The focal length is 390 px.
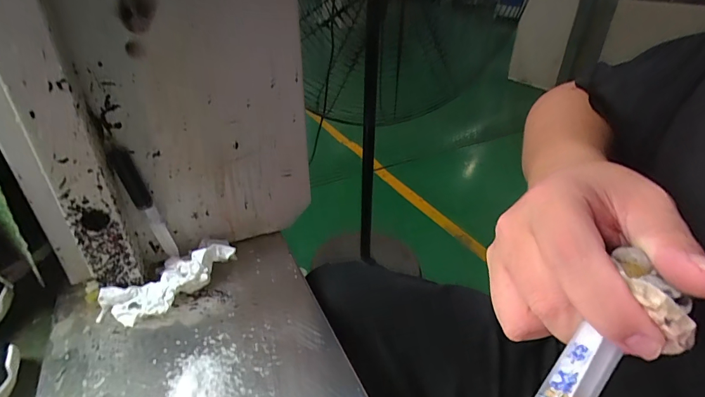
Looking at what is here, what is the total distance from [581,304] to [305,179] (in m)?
0.349

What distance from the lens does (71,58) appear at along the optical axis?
0.305 meters

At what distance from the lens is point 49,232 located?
14.36 inches

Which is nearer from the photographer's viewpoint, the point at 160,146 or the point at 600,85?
the point at 600,85

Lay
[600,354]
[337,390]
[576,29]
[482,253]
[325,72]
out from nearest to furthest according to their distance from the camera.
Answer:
[600,354] → [337,390] → [325,72] → [482,253] → [576,29]

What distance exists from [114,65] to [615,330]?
37.9 cm

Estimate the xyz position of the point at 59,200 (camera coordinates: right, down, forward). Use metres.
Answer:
(-0.240, 0.002, 0.318)

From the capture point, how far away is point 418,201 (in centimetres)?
167.6

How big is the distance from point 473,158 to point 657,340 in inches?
94.07

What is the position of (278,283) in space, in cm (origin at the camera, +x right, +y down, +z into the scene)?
(-7.8, 9.0, 40.8)

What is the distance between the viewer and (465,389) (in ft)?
1.274

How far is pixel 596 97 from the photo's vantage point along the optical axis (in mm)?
305

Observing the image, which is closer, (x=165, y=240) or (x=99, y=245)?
(x=99, y=245)

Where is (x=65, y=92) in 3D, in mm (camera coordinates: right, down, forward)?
(-210, -77, 284)

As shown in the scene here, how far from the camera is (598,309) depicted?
0.458ft

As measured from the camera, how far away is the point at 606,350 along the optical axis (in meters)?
0.147

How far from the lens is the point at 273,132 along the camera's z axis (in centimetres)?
41.2

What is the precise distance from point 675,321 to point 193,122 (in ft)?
1.227

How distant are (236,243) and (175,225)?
72 millimetres

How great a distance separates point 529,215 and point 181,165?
1.079ft

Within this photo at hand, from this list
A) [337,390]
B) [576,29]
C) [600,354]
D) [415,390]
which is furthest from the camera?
[576,29]

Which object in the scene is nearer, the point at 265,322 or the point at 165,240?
the point at 265,322

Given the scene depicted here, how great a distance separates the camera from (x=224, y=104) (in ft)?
1.224
